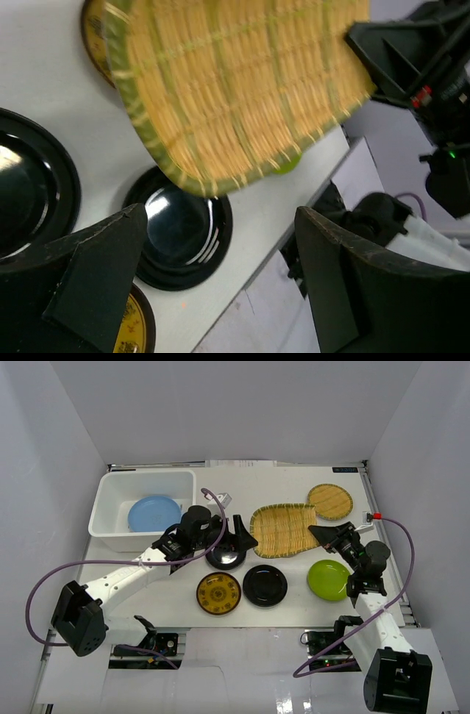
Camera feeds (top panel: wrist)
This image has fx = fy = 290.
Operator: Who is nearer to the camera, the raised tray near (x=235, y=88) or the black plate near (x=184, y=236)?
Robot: raised tray
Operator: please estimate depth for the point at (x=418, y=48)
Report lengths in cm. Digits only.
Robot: 24.4
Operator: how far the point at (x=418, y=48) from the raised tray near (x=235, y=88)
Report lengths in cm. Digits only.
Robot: 16.4
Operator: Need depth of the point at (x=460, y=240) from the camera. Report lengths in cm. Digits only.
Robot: 65.0
